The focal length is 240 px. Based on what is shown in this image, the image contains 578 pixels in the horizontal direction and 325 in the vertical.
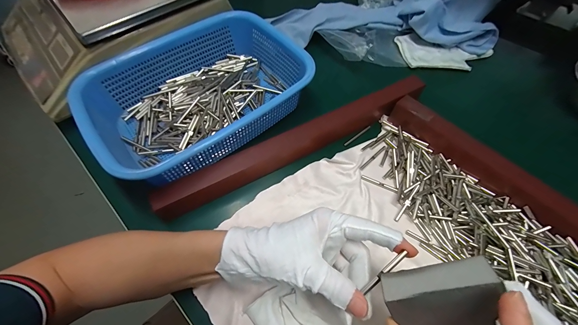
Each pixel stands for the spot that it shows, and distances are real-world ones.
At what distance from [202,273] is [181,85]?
0.940 feet

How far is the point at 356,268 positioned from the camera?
19.8 centimetres

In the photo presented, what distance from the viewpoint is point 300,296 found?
248 millimetres

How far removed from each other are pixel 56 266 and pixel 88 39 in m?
0.261

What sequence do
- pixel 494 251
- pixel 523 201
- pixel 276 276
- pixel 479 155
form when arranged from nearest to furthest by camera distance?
pixel 276 276, pixel 494 251, pixel 523 201, pixel 479 155

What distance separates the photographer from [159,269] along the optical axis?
223mm

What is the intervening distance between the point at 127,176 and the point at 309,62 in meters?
0.255

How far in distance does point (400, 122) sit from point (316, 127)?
0.136 metres

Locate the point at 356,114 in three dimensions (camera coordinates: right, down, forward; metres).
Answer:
(0.093, -0.067, 0.336)

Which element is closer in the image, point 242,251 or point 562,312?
point 242,251

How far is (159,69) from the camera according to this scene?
0.372 metres

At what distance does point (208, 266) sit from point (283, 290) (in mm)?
83

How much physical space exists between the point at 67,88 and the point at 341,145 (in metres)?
0.373

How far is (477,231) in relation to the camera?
264mm

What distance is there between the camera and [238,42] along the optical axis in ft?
1.378

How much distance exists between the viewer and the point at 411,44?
1.459 feet

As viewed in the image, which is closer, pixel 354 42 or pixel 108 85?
pixel 108 85

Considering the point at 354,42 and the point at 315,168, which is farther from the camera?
the point at 354,42

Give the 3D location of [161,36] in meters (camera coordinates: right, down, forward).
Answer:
(-0.184, -0.181, 0.351)

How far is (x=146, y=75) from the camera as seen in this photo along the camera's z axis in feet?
1.193

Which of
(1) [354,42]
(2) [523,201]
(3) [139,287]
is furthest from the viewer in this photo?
(1) [354,42]

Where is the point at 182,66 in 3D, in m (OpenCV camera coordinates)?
(-0.172, -0.155, 0.393)

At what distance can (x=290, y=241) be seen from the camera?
0.195 metres
